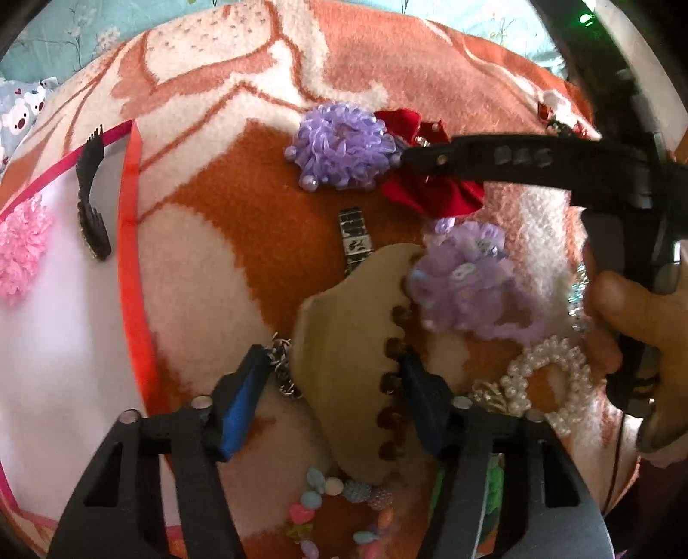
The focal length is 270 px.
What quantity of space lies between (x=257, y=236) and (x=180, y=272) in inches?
1.93

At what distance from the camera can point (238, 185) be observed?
159 millimetres

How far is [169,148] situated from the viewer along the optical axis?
0.17m

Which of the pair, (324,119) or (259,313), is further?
(324,119)

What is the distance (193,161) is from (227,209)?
0.199ft

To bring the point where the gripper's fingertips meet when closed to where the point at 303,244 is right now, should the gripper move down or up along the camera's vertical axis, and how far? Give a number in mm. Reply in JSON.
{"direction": "up", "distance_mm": 57}

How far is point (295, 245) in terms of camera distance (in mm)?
151

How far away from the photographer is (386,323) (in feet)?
0.35

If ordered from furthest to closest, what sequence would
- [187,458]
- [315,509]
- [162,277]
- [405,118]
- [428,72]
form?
[428,72]
[405,118]
[162,277]
[315,509]
[187,458]

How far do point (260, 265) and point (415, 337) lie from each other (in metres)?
0.09

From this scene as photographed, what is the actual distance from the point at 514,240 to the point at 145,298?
228 mm

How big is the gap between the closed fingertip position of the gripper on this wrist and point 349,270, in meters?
0.05

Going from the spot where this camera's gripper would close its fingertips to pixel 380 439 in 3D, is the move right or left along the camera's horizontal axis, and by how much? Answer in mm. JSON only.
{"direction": "right", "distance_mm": 21}

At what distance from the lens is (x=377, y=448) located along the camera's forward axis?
9.3 cm

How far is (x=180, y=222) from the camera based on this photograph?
0.466 ft

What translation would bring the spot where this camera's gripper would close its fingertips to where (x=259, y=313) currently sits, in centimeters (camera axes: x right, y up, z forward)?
(-3.6, 1.9, 0.0)

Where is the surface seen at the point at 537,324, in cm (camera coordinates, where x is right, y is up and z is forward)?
(11.4, -2.4, 11.3)

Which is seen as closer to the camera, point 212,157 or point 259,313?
point 259,313

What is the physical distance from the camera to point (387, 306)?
0.11 m

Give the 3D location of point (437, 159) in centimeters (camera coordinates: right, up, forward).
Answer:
(5.6, 6.4, 12.1)

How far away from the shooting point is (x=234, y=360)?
0.12m

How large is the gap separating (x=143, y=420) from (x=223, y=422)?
3.1 centimetres

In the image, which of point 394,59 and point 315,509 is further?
point 394,59

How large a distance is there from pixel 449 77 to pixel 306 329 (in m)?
0.34

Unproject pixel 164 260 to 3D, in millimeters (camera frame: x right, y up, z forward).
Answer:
(-96, 12, 131)

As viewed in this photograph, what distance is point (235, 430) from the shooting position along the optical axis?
73mm

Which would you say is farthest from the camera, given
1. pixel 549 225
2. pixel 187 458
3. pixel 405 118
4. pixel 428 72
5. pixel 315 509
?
pixel 428 72
